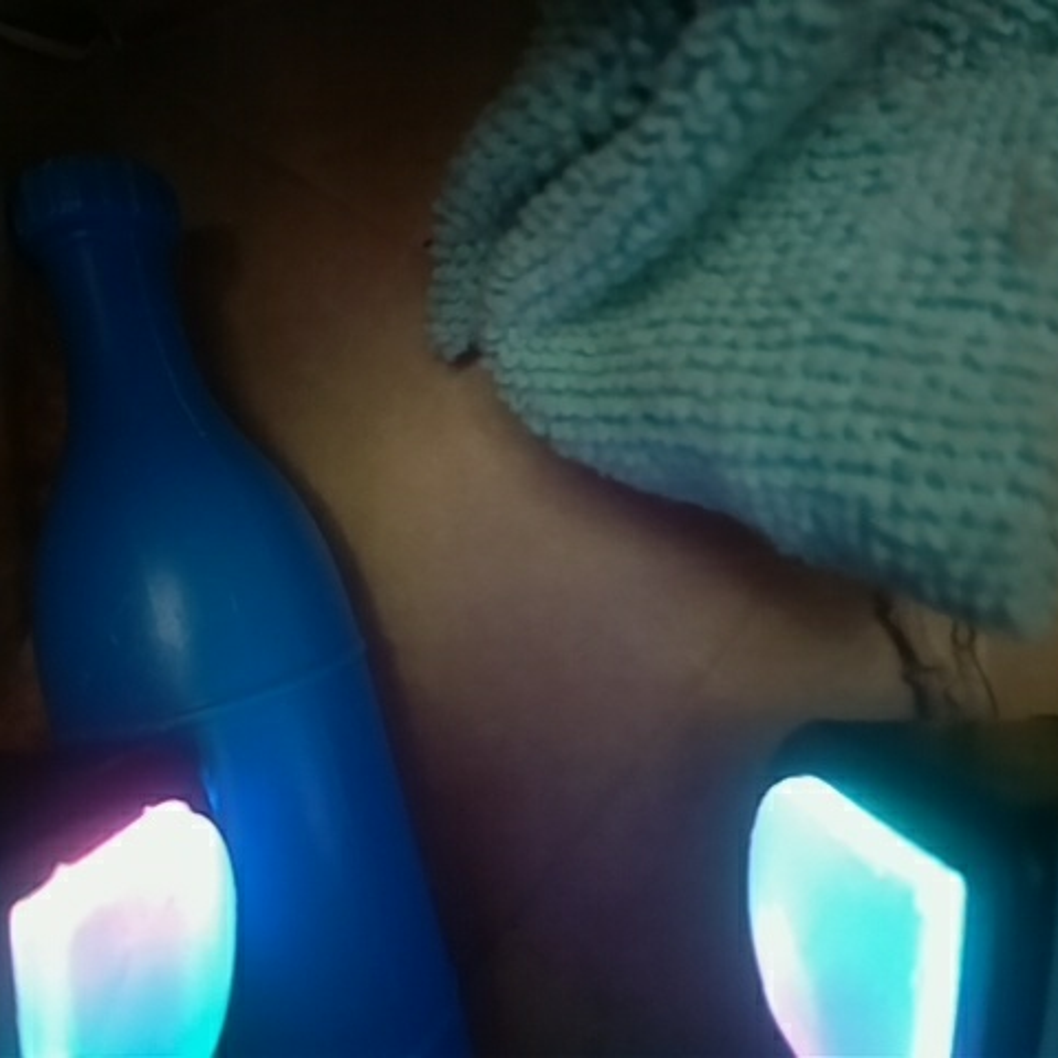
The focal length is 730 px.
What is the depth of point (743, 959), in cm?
9.3
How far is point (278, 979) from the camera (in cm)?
7.7
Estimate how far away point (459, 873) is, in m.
0.102
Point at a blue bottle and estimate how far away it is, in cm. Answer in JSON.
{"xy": [203, 640], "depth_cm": 7.7}
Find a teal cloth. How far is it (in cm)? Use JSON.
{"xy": [825, 289], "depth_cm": 5.9}
